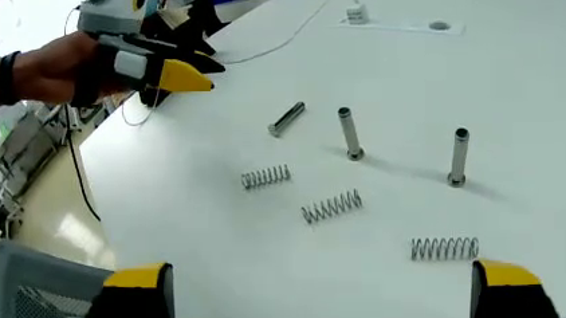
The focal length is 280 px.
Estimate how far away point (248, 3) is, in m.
3.259
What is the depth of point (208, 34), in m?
2.338
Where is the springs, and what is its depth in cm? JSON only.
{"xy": [331, 205], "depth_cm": 24.7}
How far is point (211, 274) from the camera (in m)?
0.220
